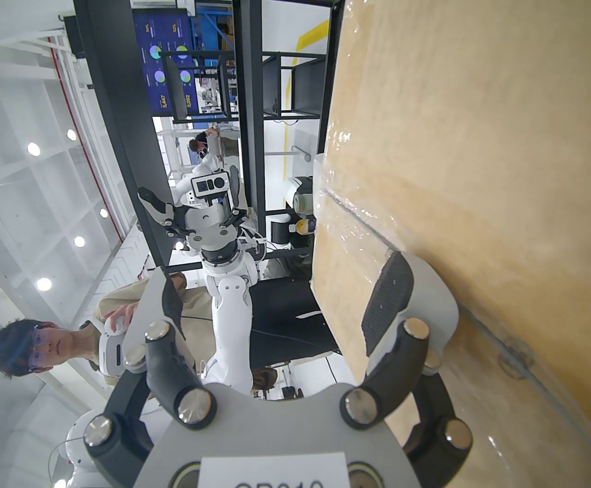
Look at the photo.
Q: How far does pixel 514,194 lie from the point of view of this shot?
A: around 65 millimeters
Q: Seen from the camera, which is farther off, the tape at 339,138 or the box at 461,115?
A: the tape
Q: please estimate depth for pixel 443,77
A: around 78 millimeters
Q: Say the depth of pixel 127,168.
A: around 520 millimeters
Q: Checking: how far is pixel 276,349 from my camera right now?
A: around 809 millimeters
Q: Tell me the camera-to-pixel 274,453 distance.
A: around 49 millimeters
